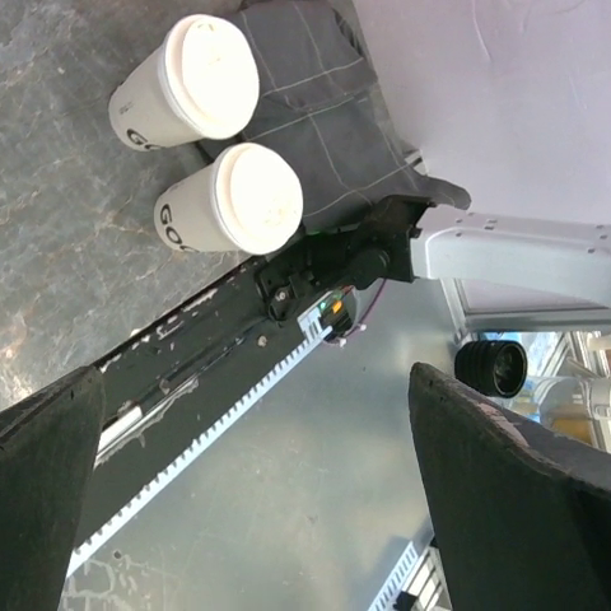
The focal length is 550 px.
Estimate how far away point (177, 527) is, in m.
0.508
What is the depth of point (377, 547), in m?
0.720
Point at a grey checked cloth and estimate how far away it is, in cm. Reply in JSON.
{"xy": [313, 120], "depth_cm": 59.0}
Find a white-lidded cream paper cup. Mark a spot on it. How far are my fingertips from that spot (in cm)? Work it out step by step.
Where the fingertips would meet: pixel (253, 376), depth ≈ 14.9 cm
White-lidded cream paper cup: pixel (186, 98), depth ≈ 39.9 cm
Forward = object depth − fingertip depth = 39.9 − 14.9 = 25.0 cm
Right of the fingertips ≈ -5.2 cm
Down from the fingertips ≈ -17.0 cm
Straight-line distance = √(forward² + right² + down²) = √(25.0² + (-5.2)² + (-17.0)²) = 30.7 cm
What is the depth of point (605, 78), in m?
0.647
